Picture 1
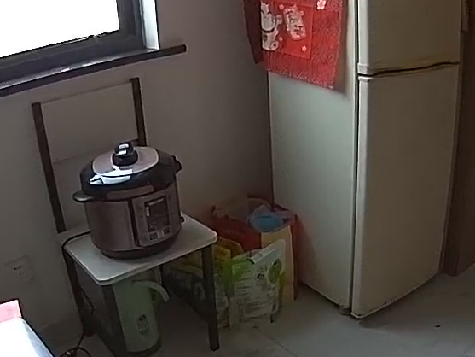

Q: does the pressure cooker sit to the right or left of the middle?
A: left
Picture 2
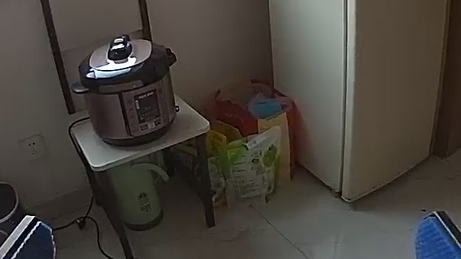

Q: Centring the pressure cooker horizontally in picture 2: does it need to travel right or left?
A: right
